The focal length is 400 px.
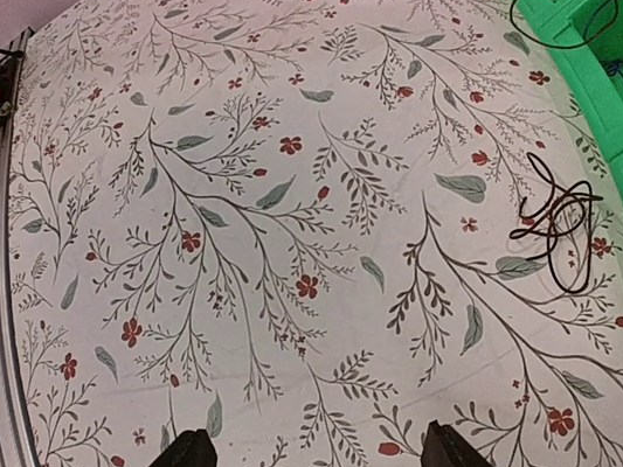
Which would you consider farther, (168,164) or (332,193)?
(168,164)

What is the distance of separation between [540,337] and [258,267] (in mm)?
169

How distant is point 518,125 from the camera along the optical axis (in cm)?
24.5

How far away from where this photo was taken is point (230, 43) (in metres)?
0.349

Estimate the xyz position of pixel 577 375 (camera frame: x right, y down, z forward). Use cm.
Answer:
(14.4, 7.6, 17.3)

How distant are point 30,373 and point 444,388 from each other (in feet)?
0.968

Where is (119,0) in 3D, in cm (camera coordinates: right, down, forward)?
(-28.3, -34.8, 47.6)

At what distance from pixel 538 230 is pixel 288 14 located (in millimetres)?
299

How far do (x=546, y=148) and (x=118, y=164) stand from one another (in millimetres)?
332

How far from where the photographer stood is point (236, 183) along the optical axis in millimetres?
272

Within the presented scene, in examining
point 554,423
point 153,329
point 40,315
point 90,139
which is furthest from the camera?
point 90,139

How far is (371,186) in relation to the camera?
24.9cm

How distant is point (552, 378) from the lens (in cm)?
17.6

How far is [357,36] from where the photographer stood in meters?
0.315

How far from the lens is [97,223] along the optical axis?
0.288 m

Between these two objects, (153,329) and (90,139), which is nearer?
(153,329)

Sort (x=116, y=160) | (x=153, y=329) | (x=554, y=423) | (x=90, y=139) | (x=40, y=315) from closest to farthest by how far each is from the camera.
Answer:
(x=554, y=423), (x=153, y=329), (x=40, y=315), (x=116, y=160), (x=90, y=139)

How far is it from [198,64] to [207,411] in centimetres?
30.0

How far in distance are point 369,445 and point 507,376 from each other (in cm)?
8.1

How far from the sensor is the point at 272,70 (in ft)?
1.039

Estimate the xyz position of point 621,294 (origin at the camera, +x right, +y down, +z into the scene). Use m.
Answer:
(0.182, 0.035, 0.183)

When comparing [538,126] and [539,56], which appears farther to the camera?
[539,56]

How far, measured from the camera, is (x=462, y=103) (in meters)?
0.262
